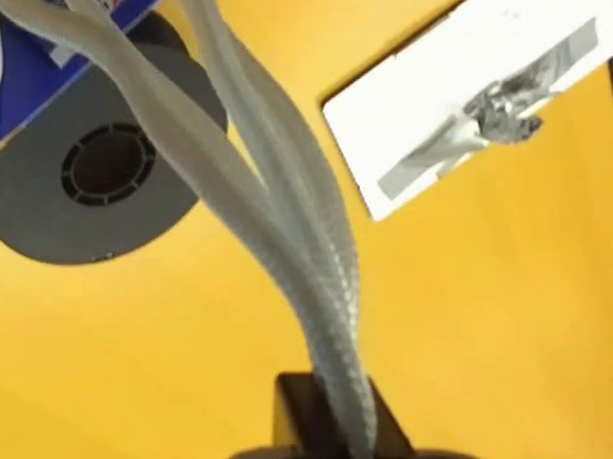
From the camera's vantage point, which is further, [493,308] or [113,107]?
[493,308]

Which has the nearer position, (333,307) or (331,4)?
(333,307)

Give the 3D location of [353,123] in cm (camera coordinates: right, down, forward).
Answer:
(4.3, -10.2, 91.0)

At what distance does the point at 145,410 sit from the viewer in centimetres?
106.9

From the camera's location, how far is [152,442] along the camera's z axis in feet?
3.706

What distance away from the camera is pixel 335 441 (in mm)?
141

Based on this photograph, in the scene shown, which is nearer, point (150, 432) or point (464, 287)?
point (150, 432)

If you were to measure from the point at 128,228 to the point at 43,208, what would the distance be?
0.287 ft

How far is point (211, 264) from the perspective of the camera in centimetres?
93.9

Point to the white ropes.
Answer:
[321,319]

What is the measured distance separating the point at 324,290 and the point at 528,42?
85.2cm

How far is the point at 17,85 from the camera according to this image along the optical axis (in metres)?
0.417

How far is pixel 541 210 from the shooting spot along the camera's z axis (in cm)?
122.7

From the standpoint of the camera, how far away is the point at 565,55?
101.5 cm

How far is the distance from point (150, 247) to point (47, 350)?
0.158 m

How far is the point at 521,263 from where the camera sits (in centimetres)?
130.1

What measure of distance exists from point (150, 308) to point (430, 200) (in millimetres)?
354

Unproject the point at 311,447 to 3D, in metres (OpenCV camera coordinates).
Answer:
(0.001, 0.033, 0.138)
